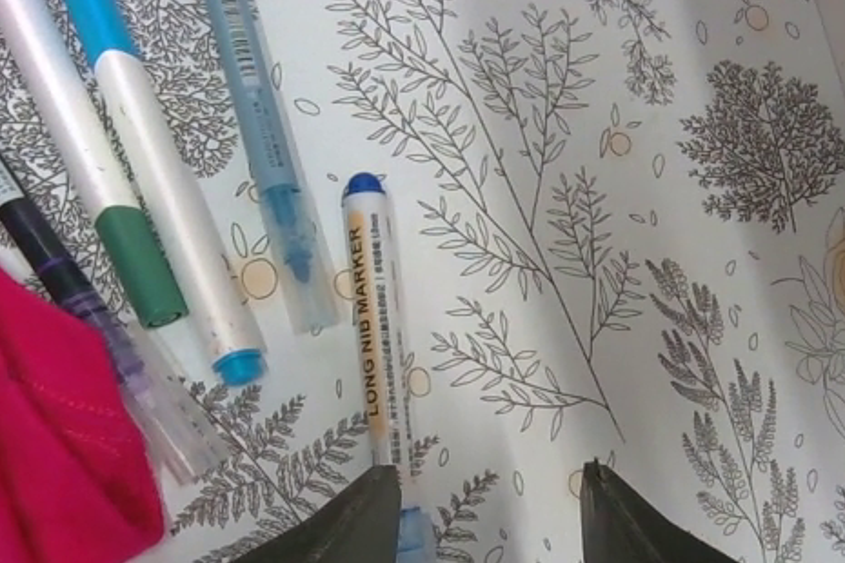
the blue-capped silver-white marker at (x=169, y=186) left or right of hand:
left
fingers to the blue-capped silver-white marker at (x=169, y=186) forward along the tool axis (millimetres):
83
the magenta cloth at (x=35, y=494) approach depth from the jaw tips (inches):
0.2
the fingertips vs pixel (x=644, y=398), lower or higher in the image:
lower
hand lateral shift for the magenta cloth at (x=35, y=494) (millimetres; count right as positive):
-106
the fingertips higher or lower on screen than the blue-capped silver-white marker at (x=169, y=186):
lower
